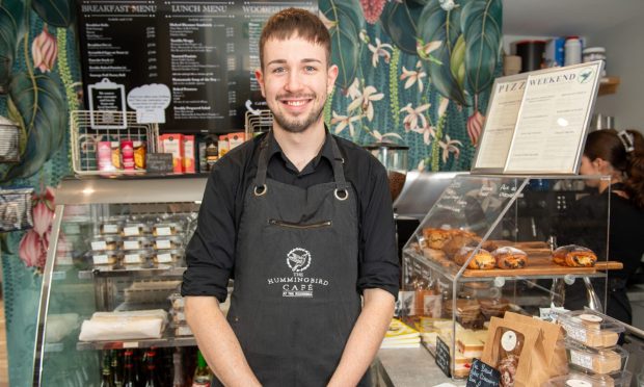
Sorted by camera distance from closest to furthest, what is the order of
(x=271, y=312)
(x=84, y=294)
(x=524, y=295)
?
(x=271, y=312) < (x=524, y=295) < (x=84, y=294)

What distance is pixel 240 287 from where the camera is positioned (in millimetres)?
1460

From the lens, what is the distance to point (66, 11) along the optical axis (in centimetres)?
300

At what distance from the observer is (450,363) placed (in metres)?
1.74

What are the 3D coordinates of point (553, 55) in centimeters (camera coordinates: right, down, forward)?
(191, -113, 393)

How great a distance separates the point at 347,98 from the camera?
3.30 m

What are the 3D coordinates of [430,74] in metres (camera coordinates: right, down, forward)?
(0.76, -0.84, 3.35)

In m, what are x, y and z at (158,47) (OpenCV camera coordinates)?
(-1.04, -0.93, 3.02)

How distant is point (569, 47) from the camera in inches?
154

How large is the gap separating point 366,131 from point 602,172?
4.88 ft

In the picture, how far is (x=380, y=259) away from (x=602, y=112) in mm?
3663

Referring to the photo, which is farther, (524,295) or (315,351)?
(524,295)

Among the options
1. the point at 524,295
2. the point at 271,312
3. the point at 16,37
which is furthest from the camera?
the point at 16,37

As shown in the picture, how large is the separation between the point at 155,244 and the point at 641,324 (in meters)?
3.33

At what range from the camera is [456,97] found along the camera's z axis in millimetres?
3381

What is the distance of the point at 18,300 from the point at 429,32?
3.25 m

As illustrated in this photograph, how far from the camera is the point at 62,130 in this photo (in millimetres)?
3037

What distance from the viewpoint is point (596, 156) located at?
2844 mm

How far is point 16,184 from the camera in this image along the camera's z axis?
303 centimetres

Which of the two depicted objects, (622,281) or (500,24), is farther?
(500,24)

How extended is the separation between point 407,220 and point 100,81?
6.89ft

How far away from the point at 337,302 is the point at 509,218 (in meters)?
0.83
